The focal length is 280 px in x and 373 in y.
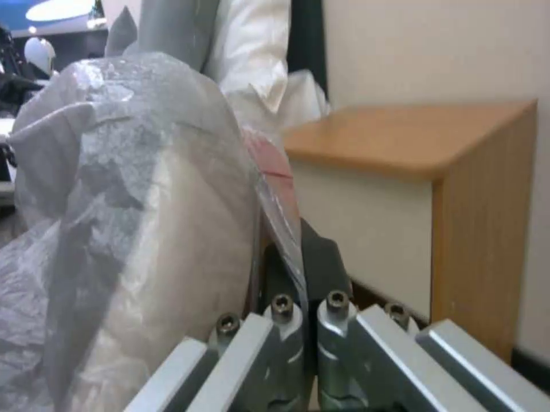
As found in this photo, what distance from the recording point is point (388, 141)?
412 mm

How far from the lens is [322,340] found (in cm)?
9.2

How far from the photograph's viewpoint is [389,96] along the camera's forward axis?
2.271 ft

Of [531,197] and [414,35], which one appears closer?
[531,197]

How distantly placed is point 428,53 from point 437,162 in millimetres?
389

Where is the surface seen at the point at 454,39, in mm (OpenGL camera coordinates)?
(358, 254, -549)

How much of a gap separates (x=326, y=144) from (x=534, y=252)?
0.439 m

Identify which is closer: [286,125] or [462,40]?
[462,40]

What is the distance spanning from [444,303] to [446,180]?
12.5 centimetres

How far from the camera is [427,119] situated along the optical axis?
0.488m

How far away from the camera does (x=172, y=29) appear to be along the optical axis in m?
0.677

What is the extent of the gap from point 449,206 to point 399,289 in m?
0.115

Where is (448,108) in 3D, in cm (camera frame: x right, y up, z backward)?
(33.8, 14.7, -53.9)

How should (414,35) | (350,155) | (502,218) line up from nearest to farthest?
(350,155) < (502,218) < (414,35)

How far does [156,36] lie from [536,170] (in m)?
0.840

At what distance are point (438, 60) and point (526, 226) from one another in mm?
300

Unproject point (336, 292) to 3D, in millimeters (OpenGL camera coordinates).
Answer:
(21, -22, -96)

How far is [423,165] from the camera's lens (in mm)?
309

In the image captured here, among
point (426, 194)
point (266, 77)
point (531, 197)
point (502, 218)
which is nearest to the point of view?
point (426, 194)

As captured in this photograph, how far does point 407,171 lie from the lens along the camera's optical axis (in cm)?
31.9

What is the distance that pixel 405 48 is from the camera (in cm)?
63.2

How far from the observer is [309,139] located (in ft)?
1.709

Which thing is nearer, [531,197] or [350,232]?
[350,232]
